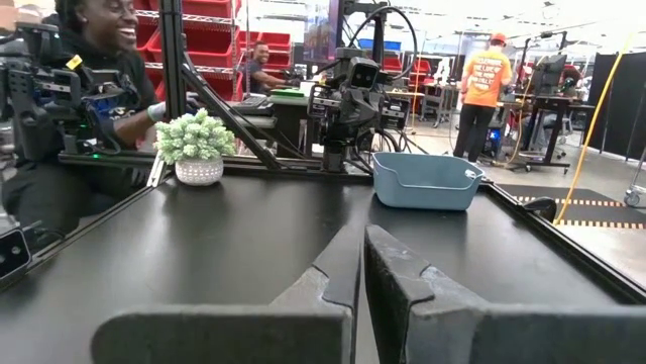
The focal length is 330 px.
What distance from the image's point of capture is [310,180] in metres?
0.78

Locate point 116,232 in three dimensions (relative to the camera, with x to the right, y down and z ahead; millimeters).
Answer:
(-312, 69, 480)

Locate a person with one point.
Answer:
(96, 61)

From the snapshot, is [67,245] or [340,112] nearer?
[67,245]

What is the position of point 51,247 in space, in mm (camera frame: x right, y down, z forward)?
(-357, 80, 419)

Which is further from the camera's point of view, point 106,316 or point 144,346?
point 106,316

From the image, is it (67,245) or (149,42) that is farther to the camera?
(149,42)

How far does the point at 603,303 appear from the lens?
39.1 centimetres

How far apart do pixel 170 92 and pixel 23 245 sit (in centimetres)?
41.6

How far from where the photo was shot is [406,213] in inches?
24.54

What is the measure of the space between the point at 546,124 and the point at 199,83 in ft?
18.49

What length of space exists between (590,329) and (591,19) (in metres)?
6.06

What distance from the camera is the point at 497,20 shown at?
4692mm

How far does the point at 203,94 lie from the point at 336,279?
729 millimetres

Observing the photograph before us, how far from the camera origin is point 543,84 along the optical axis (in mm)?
4551

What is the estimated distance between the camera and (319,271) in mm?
72

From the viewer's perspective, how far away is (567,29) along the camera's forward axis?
14.528 ft

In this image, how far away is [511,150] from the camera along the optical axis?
508.8cm
